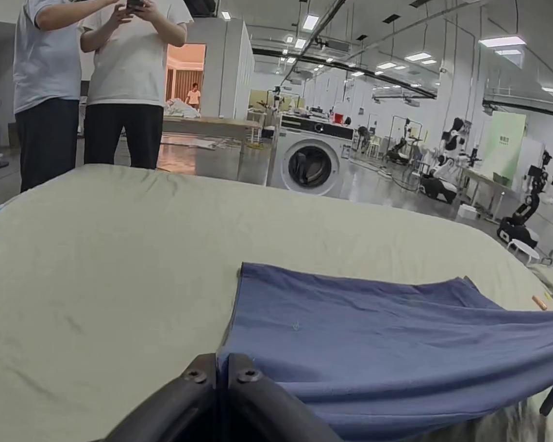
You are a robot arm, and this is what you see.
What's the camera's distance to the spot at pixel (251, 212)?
797 mm.
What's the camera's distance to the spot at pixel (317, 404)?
221 mm.
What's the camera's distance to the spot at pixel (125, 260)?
460 mm.
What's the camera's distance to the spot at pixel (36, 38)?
612 mm.
